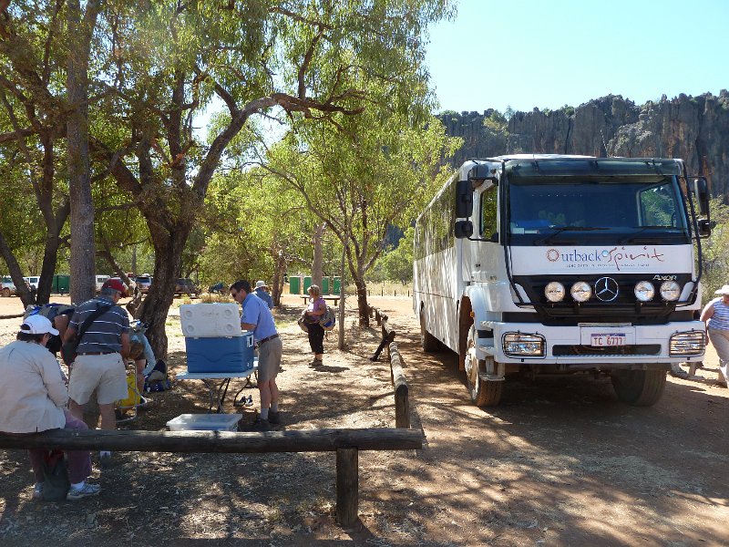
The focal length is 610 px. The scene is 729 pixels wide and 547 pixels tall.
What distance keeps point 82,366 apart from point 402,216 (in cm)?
1714

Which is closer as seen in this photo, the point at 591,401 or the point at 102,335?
the point at 102,335

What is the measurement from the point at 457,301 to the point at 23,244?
11.2 m

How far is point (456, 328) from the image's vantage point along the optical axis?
9258 mm

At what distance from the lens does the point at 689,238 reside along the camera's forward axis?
7.02 m

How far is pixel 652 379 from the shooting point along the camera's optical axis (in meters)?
7.82

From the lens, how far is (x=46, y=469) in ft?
16.2

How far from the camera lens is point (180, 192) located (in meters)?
9.71

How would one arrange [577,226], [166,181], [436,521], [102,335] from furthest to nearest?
[166,181] → [577,226] → [102,335] → [436,521]

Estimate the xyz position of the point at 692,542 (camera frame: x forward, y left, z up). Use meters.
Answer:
(4.10, -2.19, -1.80)

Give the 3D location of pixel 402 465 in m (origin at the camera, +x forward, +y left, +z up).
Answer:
(5.89, -0.36, -1.84)

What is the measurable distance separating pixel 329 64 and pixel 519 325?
8003mm

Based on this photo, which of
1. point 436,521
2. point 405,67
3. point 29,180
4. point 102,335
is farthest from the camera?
point 405,67

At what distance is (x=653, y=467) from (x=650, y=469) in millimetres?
81

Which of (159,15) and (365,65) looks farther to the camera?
(365,65)

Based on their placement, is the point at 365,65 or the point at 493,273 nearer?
the point at 493,273

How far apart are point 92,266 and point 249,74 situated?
5533 mm

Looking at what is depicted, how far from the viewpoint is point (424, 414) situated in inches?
318

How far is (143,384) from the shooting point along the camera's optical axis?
331 inches

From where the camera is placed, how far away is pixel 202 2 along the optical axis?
1037 cm

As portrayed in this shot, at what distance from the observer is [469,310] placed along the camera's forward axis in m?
8.57

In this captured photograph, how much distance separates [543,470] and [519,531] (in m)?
1.45

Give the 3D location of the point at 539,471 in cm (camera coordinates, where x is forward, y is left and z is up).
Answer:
(564, -160, -182)
